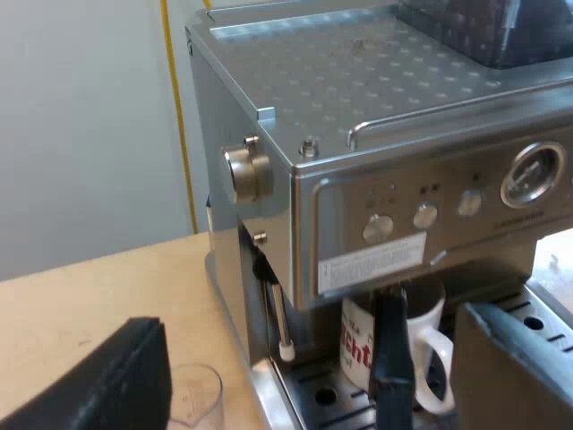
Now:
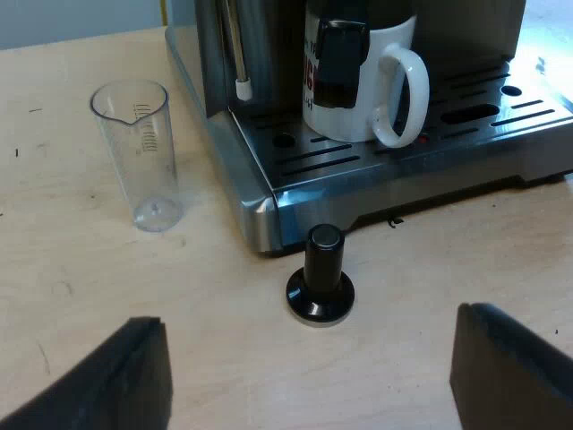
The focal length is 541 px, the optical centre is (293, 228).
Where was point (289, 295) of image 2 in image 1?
out of view
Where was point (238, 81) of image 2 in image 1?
[282, 345]
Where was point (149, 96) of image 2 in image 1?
[203, 377]
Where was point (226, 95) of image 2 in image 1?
[268, 344]
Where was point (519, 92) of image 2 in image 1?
[541, 325]
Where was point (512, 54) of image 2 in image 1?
[529, 274]
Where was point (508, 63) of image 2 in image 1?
[526, 286]
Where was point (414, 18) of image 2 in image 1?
[441, 301]
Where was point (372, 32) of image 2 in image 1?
[408, 322]
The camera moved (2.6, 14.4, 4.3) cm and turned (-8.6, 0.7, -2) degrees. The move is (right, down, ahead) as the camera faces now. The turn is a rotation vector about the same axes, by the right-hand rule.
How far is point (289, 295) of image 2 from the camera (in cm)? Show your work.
Same point in image 1: out of view, so can't triangulate
Estimated depth ≈ 39.0 cm
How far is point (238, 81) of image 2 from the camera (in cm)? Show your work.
Same point in image 1: (282, 345)
Lens distortion: small
With the camera's turn undone = (282, 345) rotated by (8.6, -0.7, 2) degrees = (273, 262)
Disparity in y = 262 - 81 = 181 px
Pixels from centre = 262 - 228 = 34 px
Depth = (focal length * move down - pixels from centre * move ahead) / disparity = (541 * 14.4 - 34 * 4.3) / 181 = (7790.4 - 146.2) / 181 = 7644.2 / 181 = 42.2 cm
